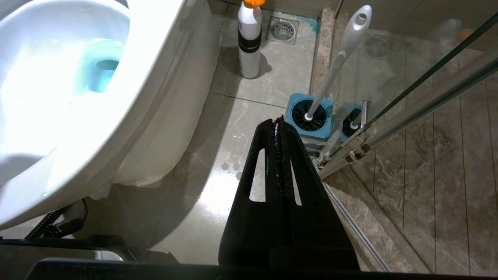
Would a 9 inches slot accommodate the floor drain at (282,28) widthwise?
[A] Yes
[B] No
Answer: A
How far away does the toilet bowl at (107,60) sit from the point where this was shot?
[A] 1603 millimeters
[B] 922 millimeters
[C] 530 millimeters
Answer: C
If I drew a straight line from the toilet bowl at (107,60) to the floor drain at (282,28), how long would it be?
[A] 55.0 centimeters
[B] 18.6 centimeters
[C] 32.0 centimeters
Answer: A
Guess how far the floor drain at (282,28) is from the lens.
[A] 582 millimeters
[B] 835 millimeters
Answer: B
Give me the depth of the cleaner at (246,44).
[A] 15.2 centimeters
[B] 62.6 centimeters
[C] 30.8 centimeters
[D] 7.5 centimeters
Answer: B
